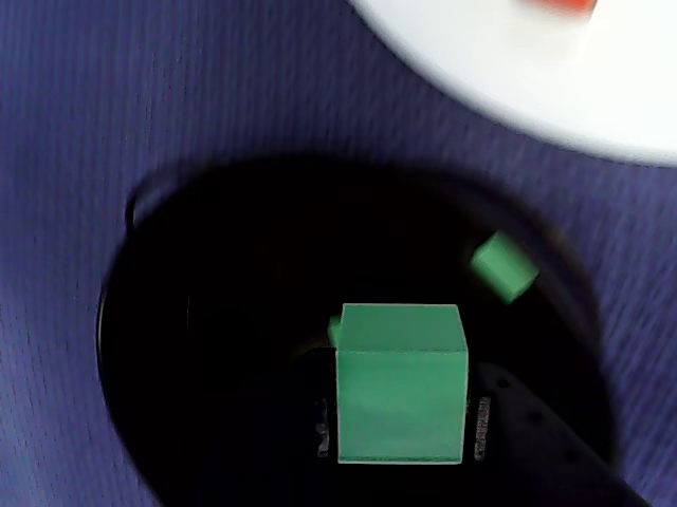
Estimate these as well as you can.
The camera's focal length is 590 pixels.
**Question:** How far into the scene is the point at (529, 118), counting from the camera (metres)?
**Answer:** 0.208 metres

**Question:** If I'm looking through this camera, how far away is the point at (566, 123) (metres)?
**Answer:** 0.203 metres

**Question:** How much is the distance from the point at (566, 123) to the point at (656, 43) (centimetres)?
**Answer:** 5.2 centimetres

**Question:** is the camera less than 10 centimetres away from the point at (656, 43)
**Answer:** nope

